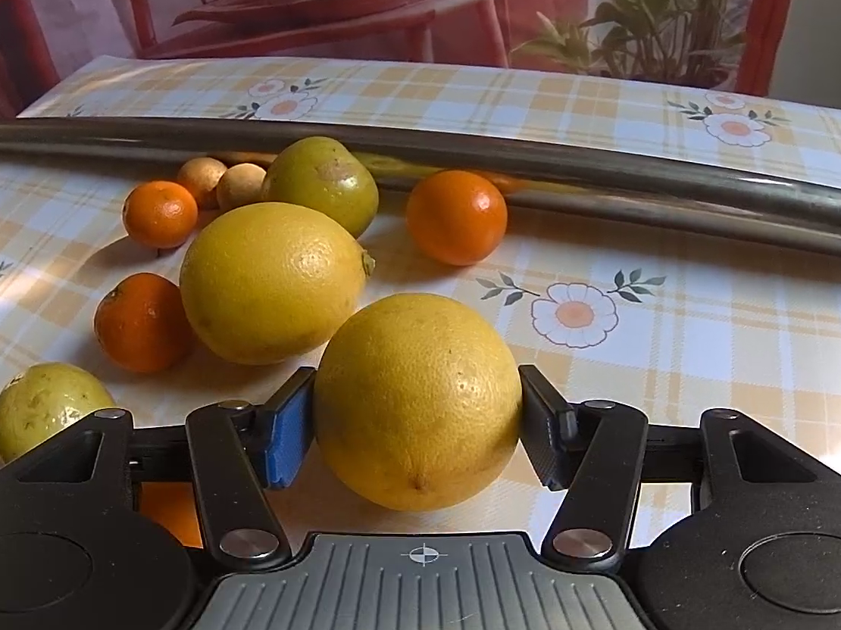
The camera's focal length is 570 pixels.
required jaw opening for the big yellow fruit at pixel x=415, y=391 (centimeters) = 4.4
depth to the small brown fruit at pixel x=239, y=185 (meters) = 0.247
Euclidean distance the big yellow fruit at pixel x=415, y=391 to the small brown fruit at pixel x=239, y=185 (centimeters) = 17.0
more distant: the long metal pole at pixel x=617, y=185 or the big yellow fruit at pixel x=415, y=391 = long metal pole
